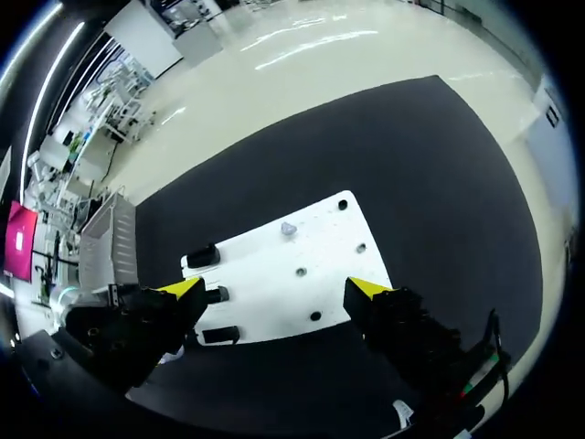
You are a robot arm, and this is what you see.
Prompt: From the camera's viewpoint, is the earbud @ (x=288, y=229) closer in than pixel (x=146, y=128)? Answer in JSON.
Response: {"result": true}

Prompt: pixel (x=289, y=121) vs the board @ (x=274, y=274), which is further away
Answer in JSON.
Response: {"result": "pixel (x=289, y=121)"}

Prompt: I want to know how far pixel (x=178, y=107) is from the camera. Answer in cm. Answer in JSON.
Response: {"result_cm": 210.7}

